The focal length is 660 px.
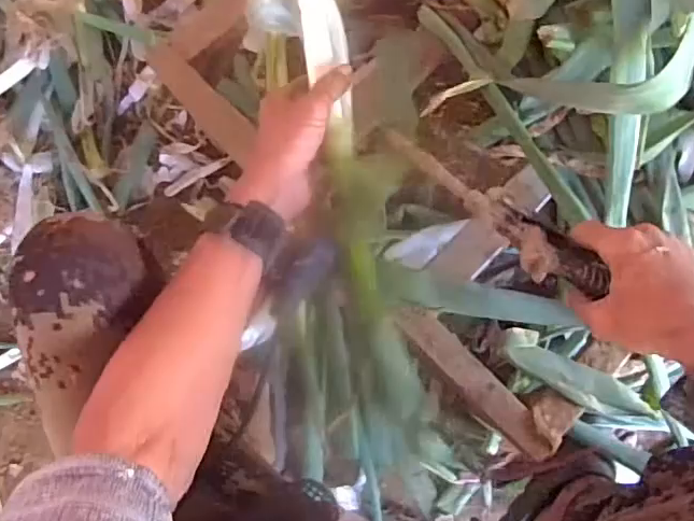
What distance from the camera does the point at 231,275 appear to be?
1.489 ft

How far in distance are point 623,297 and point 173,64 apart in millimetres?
479

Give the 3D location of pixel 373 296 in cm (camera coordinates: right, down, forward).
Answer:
(2.2, 3.0, 53.9)

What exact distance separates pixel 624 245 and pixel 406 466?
0.534 meters

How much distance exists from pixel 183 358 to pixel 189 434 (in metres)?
0.049

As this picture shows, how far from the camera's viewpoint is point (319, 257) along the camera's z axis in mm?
506

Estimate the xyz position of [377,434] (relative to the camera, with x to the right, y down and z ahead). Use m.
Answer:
(0.040, 0.237, 0.872)

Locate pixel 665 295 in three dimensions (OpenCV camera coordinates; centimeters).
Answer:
(21.4, 3.2, 41.2)

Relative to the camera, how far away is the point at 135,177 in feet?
3.005

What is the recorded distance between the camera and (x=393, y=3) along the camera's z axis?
3.145 feet

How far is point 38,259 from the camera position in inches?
16.40

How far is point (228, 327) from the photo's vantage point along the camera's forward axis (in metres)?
0.440

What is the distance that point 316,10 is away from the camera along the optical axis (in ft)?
1.802

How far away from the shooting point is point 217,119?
635 mm

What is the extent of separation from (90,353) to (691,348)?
0.395 metres

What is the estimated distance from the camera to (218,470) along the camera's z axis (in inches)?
18.99
